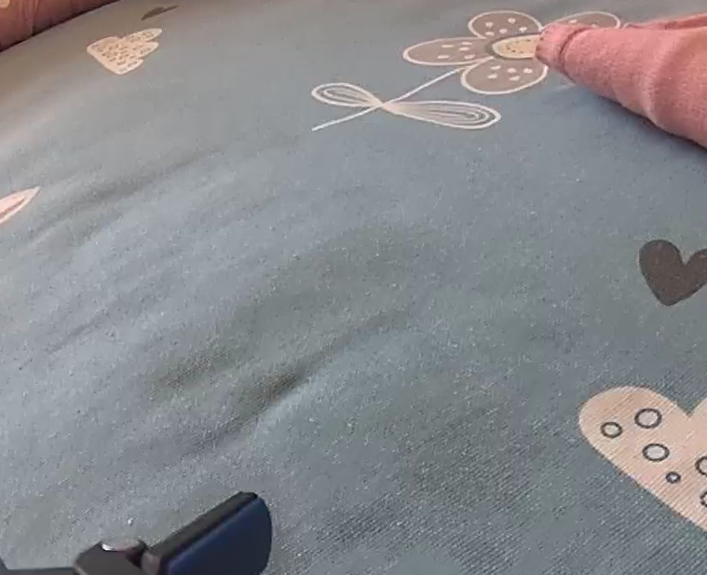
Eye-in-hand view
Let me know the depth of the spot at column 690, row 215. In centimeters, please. 28.1 centimeters.
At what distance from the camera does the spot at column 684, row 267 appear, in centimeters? 25.8 centimeters.
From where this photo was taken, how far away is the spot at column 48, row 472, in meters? 0.243 meters.
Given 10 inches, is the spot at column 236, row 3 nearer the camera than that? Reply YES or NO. NO.
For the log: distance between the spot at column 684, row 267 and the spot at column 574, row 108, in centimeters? 14.9 centimeters.
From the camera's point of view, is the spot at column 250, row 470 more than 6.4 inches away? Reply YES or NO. YES.
